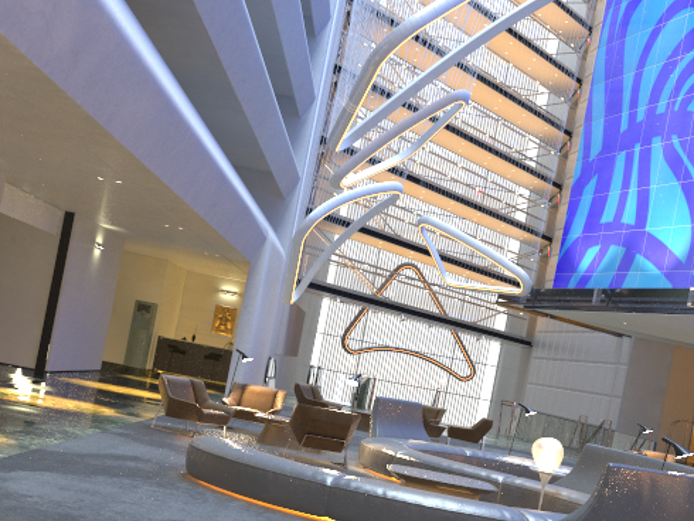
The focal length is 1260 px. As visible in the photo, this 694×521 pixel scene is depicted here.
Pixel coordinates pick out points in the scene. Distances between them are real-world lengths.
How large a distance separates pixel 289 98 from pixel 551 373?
21851 mm

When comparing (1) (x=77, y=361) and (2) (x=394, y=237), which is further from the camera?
(2) (x=394, y=237)

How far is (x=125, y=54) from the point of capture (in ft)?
42.8

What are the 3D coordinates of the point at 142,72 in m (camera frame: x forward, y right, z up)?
(13.96, -2.24, 2.04)

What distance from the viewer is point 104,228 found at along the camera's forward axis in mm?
29622

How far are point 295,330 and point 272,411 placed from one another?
31.6 metres

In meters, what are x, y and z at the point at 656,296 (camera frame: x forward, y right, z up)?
(32.08, 7.94, -0.93)

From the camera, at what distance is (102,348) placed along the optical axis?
31.9 metres

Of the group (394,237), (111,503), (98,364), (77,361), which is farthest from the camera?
(394,237)

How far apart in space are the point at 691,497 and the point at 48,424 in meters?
7.83

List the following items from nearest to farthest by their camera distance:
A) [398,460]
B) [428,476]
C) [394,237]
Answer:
1. [428,476]
2. [398,460]
3. [394,237]

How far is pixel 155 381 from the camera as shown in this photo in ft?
104

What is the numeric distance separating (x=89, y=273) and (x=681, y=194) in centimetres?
1652

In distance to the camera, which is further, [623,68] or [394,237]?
[394,237]

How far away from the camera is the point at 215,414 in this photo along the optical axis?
683 inches

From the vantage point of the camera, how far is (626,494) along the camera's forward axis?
10919 mm

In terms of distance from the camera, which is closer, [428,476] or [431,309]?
[428,476]

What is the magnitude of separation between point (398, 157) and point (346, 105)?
5.43 meters

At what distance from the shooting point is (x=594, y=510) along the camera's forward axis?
1081cm

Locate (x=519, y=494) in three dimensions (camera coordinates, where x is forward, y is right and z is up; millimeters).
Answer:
(14748, 2047, -2787)

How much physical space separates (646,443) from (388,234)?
13760mm

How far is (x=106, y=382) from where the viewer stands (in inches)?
1058

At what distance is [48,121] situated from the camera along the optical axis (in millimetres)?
14298
